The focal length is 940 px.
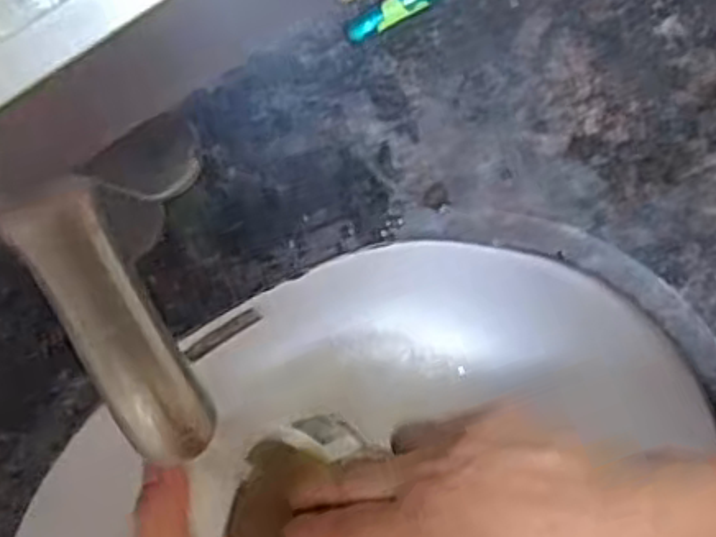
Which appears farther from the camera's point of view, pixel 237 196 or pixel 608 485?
pixel 237 196

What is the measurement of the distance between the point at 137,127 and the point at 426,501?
0.225 m

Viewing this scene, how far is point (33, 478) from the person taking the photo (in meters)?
0.447

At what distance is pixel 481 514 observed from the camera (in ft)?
1.185

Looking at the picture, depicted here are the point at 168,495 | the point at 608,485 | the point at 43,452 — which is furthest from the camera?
the point at 43,452

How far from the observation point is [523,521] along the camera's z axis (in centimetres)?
35.8

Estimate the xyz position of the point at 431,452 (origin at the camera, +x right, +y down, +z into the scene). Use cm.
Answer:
(2.9, 7.3, 38.0)

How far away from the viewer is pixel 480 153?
0.454 meters

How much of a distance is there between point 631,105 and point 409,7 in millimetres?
119

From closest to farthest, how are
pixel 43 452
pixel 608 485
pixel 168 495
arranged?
pixel 608 485, pixel 168 495, pixel 43 452

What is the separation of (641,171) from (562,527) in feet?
0.603

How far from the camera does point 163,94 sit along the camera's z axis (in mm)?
457

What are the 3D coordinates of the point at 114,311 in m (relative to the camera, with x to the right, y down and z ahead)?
(-0.082, 0.014, 0.320)

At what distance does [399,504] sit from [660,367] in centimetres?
17.0

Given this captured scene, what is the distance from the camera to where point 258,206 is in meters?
0.453

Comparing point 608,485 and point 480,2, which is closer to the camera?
point 608,485

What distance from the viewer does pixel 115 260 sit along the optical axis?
0.325 metres

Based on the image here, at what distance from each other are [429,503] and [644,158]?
7.95 inches

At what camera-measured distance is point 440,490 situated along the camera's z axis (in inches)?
14.37

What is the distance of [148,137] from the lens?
1.496 ft

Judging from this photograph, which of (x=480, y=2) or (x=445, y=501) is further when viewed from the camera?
(x=480, y=2)

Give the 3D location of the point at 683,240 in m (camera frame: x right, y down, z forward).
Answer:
(0.155, -0.014, 0.447)

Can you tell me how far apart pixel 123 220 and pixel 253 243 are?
0.061m
